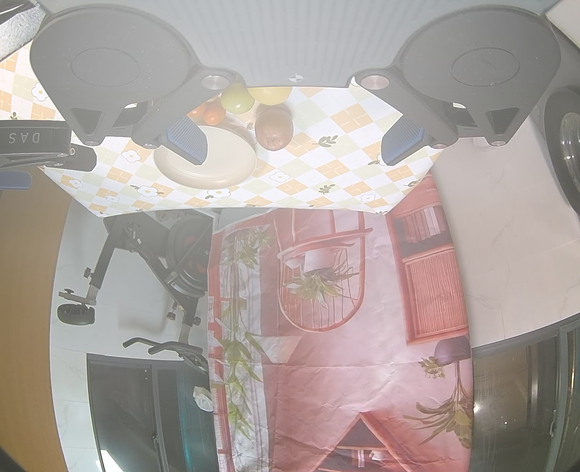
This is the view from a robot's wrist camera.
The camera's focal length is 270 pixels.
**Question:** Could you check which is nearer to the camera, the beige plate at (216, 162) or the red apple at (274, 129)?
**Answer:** In the depth comparison of the beige plate at (216, 162) and the red apple at (274, 129), the closer one is the red apple.

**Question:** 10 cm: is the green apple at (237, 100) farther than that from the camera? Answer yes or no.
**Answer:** Yes.

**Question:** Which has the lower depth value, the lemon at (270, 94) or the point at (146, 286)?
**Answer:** Between the lemon at (270, 94) and the point at (146, 286), the lens is nearest to the lemon at (270, 94).

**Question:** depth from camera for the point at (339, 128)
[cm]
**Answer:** The camera sees the point at (339, 128) at a depth of 44.8 cm.

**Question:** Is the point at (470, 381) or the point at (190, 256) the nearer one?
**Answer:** Depth-wise, of the point at (470, 381) and the point at (190, 256), the nearer is the point at (470, 381).

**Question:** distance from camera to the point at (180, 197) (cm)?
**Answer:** The camera sees the point at (180, 197) at a depth of 62.9 cm.

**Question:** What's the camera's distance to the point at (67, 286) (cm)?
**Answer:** From the viewpoint of this photo, the point at (67, 286) is 106.3 cm away.

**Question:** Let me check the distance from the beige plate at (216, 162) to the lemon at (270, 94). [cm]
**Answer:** The vector from the beige plate at (216, 162) to the lemon at (270, 94) has a length of 23.2 cm.

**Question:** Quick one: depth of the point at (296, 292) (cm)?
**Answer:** From where the picture was taken, the point at (296, 292) is about 111.7 cm away.

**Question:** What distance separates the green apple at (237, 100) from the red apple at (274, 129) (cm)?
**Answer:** distance from the green apple at (237, 100) to the red apple at (274, 129) is roughly 7.2 cm

